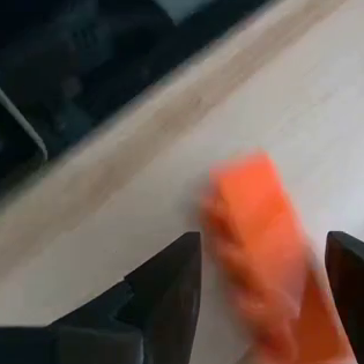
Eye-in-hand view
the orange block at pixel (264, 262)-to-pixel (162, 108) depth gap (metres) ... 0.057
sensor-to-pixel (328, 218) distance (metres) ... 0.135
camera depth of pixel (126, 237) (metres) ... 0.137
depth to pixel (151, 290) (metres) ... 0.072
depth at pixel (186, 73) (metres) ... 0.161
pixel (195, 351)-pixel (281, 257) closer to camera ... pixel (281, 257)
